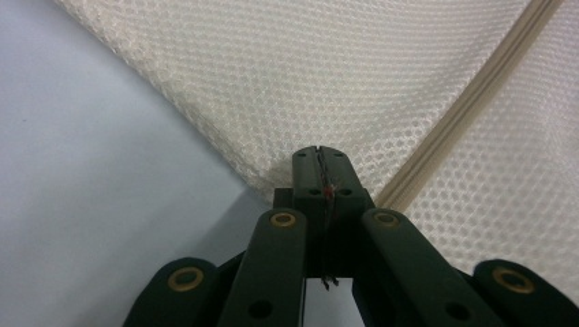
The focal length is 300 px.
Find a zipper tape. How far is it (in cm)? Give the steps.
Location: (470, 96)
Edge pixels: (460, 95), (480, 111)
Size in pixels = √((480 − 460)² + (111 − 95)²) = 26 px
True size ≈ 1.1 cm
Depth = focal length × true size / size in pixels = 300 × 1.1 / 26 = 12.7 cm
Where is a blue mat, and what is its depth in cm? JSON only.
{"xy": [103, 179], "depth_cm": 9.8}
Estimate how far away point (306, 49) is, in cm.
12.4
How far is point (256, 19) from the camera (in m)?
0.124
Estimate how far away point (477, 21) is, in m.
0.145
